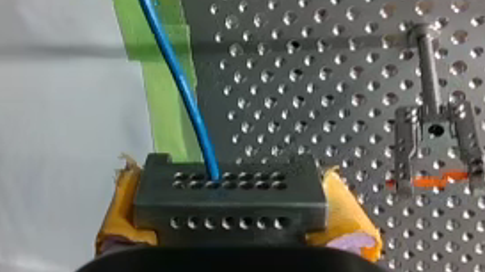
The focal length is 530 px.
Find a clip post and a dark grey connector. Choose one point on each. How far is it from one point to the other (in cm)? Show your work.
Clip post: pixel (429, 72), depth ≈ 27.7 cm
Dark grey connector: pixel (230, 189), depth ≈ 12.5 cm
Offset across the image ≈ 11.3 cm
Depth offset = 27.7 − 12.5 = 15.2 cm
Straight-line distance = √(offset across the image² + depth offset²) = √(11.3² + 15.2²) = 18.9 cm
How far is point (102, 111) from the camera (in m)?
0.429
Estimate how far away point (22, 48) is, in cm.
42.3
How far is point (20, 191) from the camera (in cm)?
51.1
